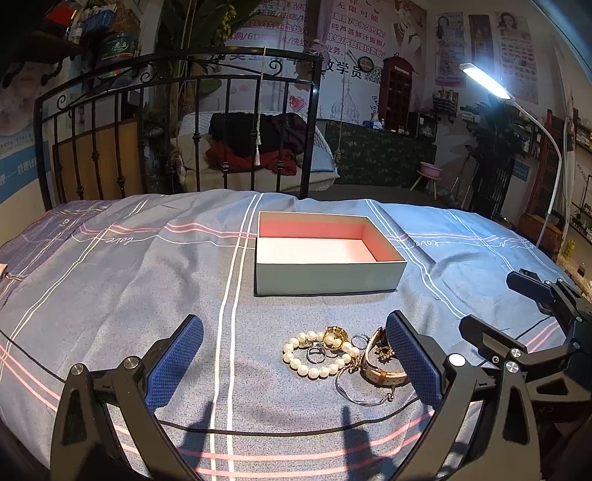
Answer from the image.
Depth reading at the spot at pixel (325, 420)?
0.137 meters
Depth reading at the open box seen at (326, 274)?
0.270 meters
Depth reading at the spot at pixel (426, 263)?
0.367 meters
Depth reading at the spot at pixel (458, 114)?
2.110 meters
